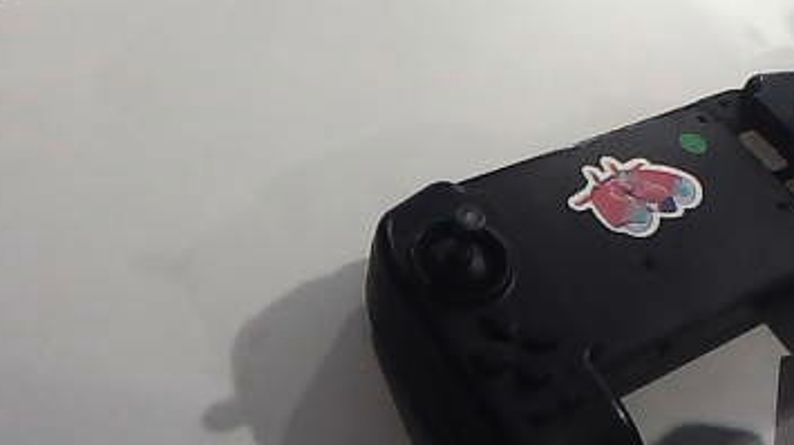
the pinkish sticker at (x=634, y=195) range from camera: 34.6 cm.
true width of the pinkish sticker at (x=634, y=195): 3.5 cm.
